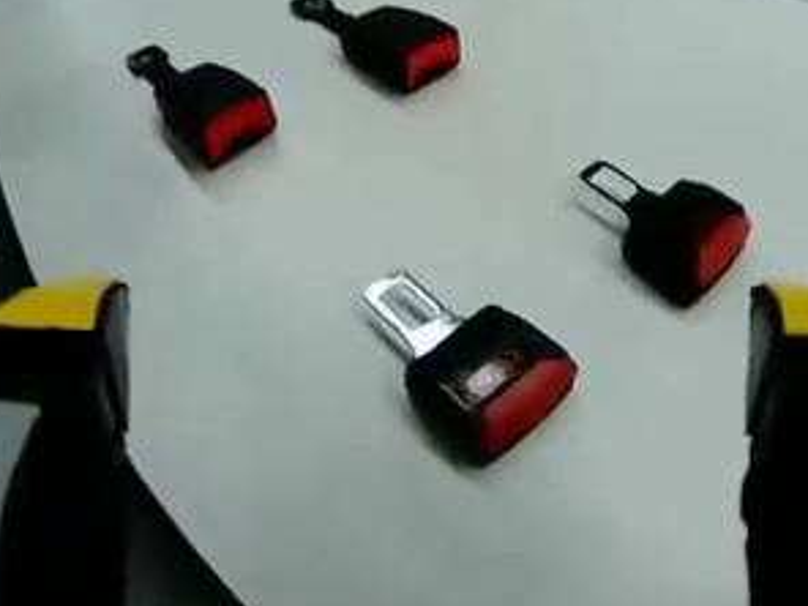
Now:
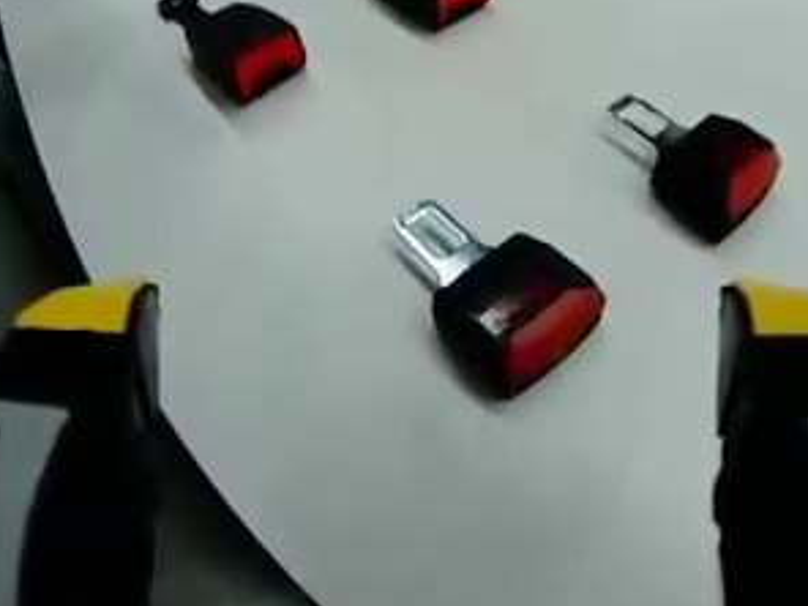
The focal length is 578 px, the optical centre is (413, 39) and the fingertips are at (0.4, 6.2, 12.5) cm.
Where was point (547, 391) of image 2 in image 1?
[520, 458]
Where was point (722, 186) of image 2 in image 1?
[692, 252]
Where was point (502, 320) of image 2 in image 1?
[476, 390]
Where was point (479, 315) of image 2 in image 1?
[452, 385]
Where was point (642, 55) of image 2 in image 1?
[612, 117]
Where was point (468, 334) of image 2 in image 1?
[441, 404]
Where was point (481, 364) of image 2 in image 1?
[455, 433]
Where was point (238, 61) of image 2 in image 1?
[208, 123]
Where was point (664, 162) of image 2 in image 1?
[635, 228]
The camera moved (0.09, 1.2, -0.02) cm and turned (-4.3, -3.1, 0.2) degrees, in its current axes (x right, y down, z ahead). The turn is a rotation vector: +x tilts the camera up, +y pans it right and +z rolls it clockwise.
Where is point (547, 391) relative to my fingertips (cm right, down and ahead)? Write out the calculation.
In image 1: (520, 458)
Lens distortion: too large to triangulate
Depth by eye ≈ 17.2 cm
Right of the camera ≈ 4.7 cm
Down from the camera ≈ 12.4 cm
From the fingertips = (right, down, depth) - fingertips = (4.7, 12.4, 17.2) - (0.4, 6.2, 12.5) = (4.3, 6.2, 4.7) cm
Would closing now pinch that exact spot? no
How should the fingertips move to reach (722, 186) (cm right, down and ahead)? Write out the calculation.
In image 1: (692, 252)
Lens distortion: too large to triangulate
Depth by eye ≈ 20.7 cm
Right of the camera ≈ 12.6 cm
Down from the camera ≈ 6.1 cm
From the fingertips = (right, down, depth) - fingertips = (12.6, 6.1, 20.7) - (0.4, 6.2, 12.5) = (12.2, -0.1, 8.2) cm
Would closing now pinch that exact spot? no
